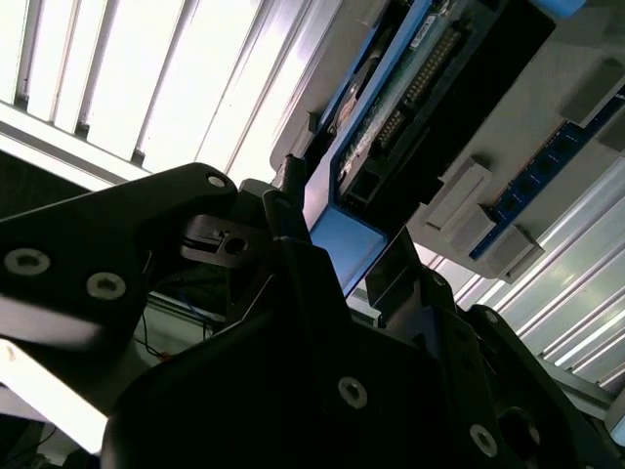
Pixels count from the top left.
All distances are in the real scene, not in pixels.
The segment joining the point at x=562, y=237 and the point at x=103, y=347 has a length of 33.0 centimeters.
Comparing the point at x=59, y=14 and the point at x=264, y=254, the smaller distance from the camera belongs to the point at x=264, y=254.
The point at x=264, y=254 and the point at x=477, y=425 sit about 6.4 centimeters from each other.
